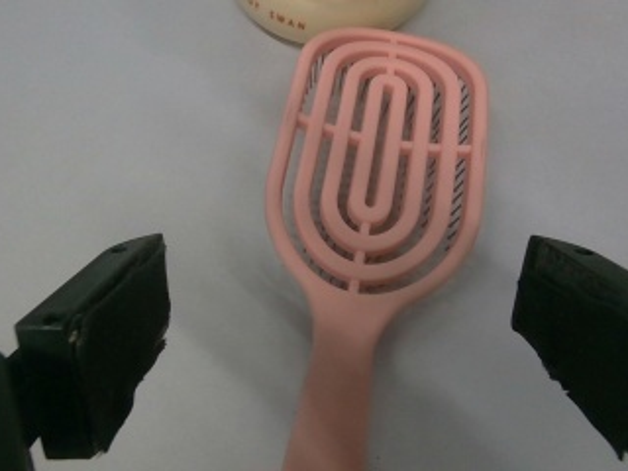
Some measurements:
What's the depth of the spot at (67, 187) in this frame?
I'd say 18.1 cm.
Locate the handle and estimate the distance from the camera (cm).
(342, 371), 13.5 cm
